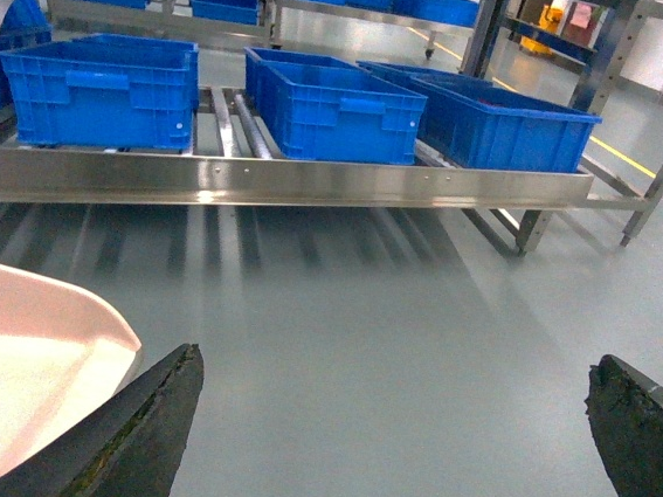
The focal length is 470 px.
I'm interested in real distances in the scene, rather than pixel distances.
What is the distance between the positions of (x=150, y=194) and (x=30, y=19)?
90.3 centimetres

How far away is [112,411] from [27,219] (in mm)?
1507

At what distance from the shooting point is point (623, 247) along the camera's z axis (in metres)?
1.647

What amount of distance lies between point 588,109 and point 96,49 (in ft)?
4.451

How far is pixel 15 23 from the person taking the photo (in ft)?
4.368

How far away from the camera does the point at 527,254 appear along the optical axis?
1506 mm

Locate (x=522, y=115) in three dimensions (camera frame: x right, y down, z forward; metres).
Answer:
(0.459, -0.321, 1.094)

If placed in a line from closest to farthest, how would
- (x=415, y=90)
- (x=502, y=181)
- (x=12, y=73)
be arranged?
1. (x=12, y=73)
2. (x=502, y=181)
3. (x=415, y=90)

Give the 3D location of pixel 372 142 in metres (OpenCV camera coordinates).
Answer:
(0.098, -0.251, 1.096)

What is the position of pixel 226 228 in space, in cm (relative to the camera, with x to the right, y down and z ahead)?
(-31.2, -5.9, 141.2)

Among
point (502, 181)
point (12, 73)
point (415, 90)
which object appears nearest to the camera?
point (12, 73)

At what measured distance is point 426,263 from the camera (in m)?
1.388

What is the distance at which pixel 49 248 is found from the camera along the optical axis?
4.087 feet

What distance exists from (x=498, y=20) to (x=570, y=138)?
2.541ft

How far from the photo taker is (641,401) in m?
0.080

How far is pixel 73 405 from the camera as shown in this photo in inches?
8.27

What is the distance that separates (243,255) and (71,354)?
1083 mm

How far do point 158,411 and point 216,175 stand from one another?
912 millimetres

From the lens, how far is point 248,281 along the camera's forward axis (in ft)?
4.003

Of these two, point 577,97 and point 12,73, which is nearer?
point 12,73

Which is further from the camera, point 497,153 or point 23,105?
point 497,153

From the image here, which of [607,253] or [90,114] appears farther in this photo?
[607,253]

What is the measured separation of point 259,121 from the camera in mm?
1615
